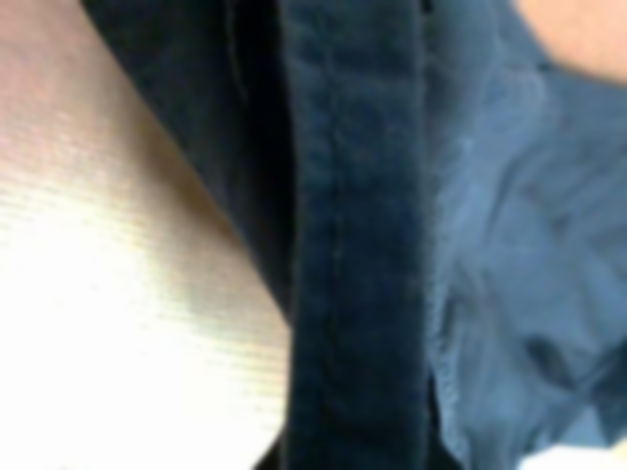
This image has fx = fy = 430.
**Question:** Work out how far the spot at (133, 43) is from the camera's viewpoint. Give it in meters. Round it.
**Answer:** 0.18 m

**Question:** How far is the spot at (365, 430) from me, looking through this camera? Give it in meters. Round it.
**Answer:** 0.07 m

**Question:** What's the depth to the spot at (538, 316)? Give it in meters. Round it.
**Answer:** 0.32 m

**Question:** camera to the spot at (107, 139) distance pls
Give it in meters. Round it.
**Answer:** 0.19 m

